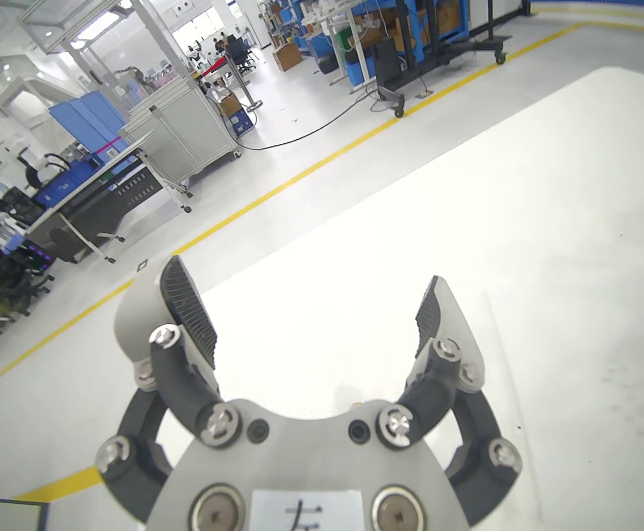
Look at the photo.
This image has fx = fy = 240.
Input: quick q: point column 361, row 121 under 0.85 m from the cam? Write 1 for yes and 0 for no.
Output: 0
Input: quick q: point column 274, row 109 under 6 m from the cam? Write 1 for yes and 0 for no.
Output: 1
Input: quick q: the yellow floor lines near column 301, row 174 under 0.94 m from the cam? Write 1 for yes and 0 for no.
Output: 0
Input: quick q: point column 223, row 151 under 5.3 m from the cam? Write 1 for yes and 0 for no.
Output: 1
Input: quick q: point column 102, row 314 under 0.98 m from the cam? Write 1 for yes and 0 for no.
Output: 0
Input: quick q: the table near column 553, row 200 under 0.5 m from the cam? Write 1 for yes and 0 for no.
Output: 1
